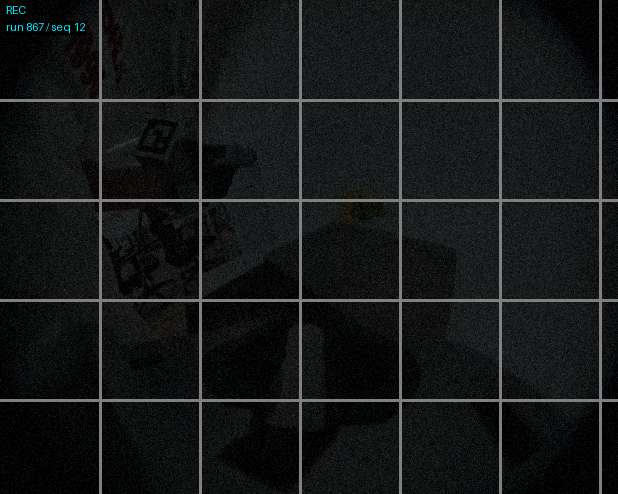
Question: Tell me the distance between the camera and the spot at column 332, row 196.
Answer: The depth is 0.654 m.

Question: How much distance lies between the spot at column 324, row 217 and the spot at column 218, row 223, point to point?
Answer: That's roughly 3.229 m.

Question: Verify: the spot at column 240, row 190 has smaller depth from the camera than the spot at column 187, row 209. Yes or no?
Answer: no

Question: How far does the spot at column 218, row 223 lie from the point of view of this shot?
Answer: The depth is 3.066 m.

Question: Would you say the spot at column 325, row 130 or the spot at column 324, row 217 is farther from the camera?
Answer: Looks like the spot at column 324, row 217.

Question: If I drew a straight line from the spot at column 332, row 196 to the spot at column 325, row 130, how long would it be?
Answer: I'd say 0.293 m.

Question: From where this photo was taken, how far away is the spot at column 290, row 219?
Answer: The camera is 1.006 m from the spot at column 290, row 219.

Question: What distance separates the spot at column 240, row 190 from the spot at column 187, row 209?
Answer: Roughly 1.109 m in a straight line.

